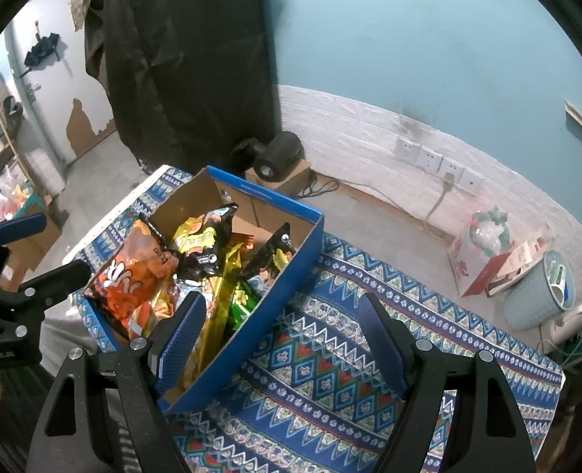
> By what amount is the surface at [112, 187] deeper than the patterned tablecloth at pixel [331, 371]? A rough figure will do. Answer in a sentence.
The surface at [112, 187] sits deeper in the scene than the patterned tablecloth at pixel [331, 371], by 917 mm.
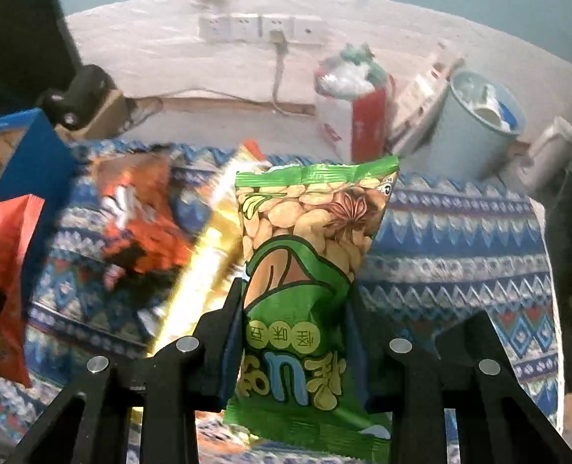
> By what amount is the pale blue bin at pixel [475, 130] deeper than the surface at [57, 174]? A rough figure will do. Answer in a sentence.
The pale blue bin at pixel [475, 130] sits deeper in the scene than the surface at [57, 174], by 278 mm.
